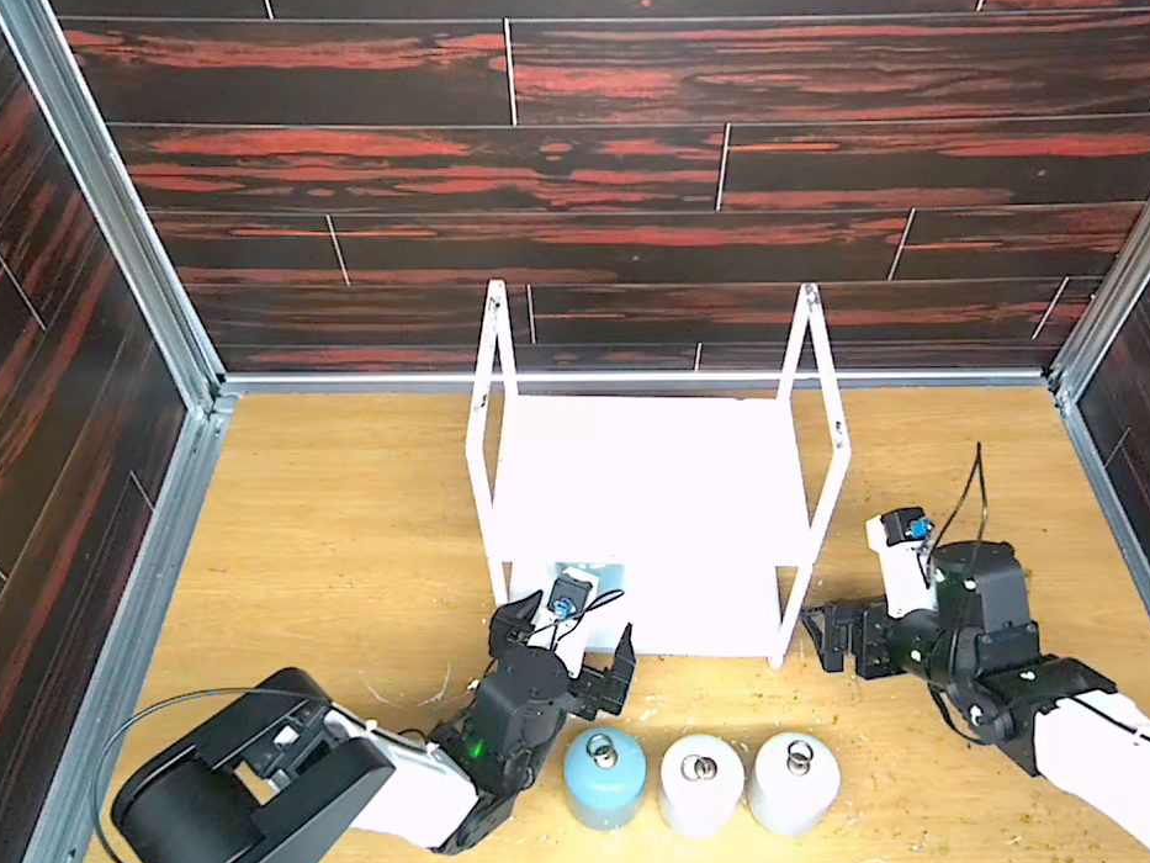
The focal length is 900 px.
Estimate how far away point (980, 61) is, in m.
0.910
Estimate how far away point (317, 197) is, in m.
1.026
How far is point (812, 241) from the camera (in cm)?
108.2
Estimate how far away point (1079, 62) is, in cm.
90.8
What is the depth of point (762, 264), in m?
1.099
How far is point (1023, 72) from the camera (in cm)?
91.9
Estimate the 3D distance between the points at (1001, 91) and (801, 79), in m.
0.212
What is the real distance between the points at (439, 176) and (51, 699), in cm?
68.6
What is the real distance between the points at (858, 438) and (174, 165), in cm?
87.3
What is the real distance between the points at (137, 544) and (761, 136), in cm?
87.7
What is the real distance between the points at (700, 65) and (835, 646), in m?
0.579
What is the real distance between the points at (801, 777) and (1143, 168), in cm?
76.8
